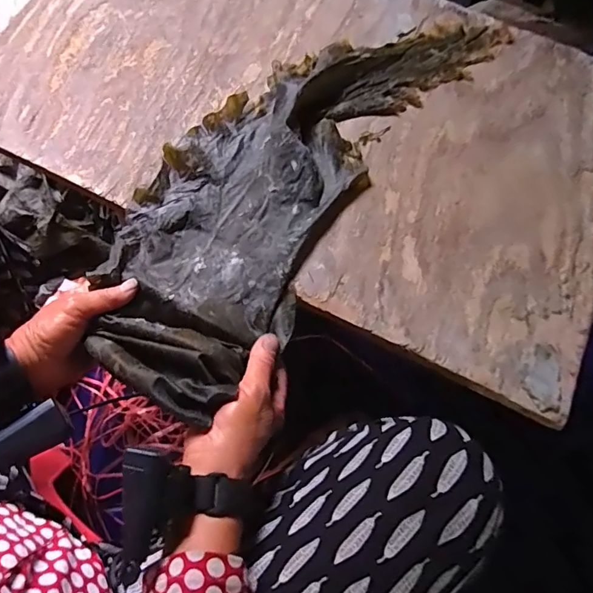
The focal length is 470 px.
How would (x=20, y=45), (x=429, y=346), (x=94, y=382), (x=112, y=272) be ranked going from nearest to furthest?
(x=112, y=272), (x=429, y=346), (x=20, y=45), (x=94, y=382)

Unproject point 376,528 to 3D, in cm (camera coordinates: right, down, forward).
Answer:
(5.1, 15.8, 33.8)

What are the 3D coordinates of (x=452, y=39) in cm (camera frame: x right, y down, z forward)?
(18.1, -31.0, 59.2)

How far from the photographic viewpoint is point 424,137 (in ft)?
1.76

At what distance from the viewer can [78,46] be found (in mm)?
510

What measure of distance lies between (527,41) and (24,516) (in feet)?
2.42

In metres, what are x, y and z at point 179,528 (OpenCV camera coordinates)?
(-0.083, 0.160, 0.320)

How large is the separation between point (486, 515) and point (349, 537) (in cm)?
9.3

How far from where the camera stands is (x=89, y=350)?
1.207 ft

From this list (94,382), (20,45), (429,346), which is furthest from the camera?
(94,382)

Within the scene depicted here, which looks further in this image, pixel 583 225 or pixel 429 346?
pixel 583 225

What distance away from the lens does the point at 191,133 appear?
0.49 metres

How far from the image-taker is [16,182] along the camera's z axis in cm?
73.2

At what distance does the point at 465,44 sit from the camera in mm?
593

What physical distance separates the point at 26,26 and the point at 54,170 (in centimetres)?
21.2

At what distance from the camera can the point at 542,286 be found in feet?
1.61

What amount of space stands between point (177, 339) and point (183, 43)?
0.37 m

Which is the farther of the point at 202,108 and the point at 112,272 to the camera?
the point at 202,108

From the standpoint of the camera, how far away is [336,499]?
1.177 ft

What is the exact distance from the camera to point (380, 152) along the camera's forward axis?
0.52 m

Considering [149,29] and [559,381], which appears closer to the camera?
[559,381]

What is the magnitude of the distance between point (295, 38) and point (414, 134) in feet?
0.61

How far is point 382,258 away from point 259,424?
204mm
